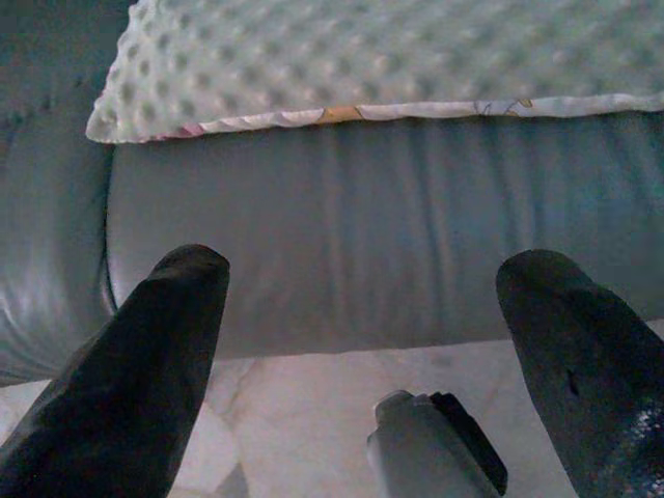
Which is closest to the camera between pixel 406,436 and pixel 260,280? Answer: pixel 260,280
Which is closest to the camera between pixel 306,24 and pixel 34,181? Answer: pixel 306,24
Which is closest to the camera between pixel 406,419 and pixel 349,257? Answer: pixel 349,257
What's the distance to pixel 284,34 from the camera position? (Unit: cm) Roughly is fine. Spell it out. Answer: twenty-three centimetres
Determine the distance from pixel 284,34 to pixel 260,280. (Unit: cm) Roughly is fine. Spell it out. Answer: fourteen centimetres
What's the as-the-crow-flies distance from pixel 306,24 to pixel 406,436? (Unit: cm) Roughly is fine. Spell it out. Answer: twenty-nine centimetres
